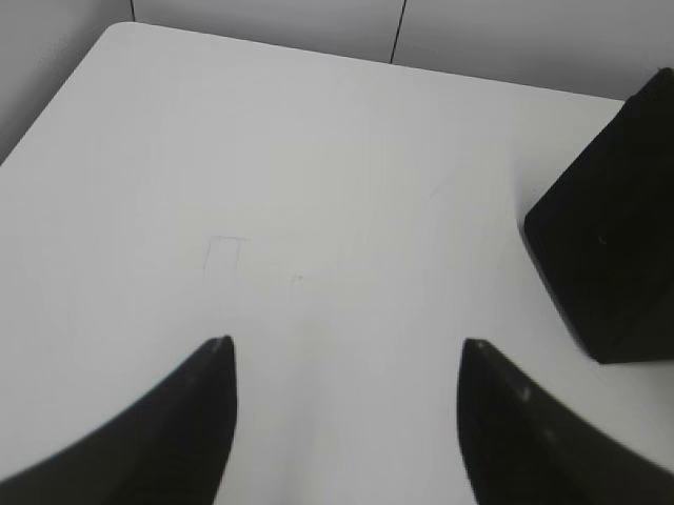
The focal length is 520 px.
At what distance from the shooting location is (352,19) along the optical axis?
70.6cm

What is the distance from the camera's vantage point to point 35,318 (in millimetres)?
365

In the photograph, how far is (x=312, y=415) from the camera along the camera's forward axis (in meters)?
0.345

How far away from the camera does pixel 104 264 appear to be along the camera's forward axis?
0.402 metres

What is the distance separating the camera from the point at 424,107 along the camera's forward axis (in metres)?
0.617

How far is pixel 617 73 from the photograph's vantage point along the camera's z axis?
0.724 meters

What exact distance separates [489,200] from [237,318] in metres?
0.281

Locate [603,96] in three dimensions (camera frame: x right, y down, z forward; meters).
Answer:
(0.380, -0.204, 0.751)

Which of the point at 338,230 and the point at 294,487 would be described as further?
the point at 338,230

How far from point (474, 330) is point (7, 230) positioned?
37.8cm

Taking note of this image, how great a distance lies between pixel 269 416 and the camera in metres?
0.340

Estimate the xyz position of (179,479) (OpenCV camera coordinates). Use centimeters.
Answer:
(-2.5, 3.8, 8.3)

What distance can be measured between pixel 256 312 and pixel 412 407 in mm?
133

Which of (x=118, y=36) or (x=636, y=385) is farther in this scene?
(x=118, y=36)

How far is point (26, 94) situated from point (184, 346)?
36.3 centimetres

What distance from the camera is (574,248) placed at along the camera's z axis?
426 mm

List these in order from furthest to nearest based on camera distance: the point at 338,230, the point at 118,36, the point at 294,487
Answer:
the point at 118,36
the point at 338,230
the point at 294,487

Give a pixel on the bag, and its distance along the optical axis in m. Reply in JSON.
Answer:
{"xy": [616, 254], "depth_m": 0.382}
